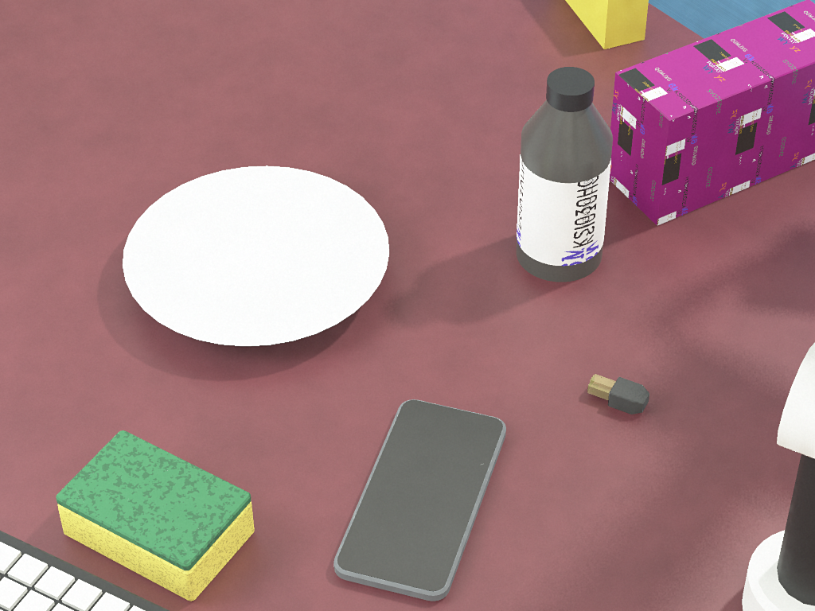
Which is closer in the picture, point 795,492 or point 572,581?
point 795,492

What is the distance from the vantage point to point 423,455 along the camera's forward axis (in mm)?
1108

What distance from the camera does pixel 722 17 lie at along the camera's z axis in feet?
5.86

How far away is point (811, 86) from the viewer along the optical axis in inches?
49.65

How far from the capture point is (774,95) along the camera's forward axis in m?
1.25

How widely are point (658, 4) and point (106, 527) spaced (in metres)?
1.02

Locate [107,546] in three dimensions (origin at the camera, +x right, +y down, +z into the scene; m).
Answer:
(-0.174, 0.140, 1.054)

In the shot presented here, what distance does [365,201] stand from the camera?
125.6cm

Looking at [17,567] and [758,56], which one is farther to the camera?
[758,56]

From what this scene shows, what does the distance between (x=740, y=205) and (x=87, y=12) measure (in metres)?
0.55

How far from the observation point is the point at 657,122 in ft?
4.00

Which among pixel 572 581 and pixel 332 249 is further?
pixel 332 249

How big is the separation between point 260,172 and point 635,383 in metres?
0.32

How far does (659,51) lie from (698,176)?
191 mm

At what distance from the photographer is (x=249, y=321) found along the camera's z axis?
119.8cm

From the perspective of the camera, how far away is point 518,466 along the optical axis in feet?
3.65

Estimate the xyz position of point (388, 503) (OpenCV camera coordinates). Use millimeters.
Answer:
(-12, 117, 1081)
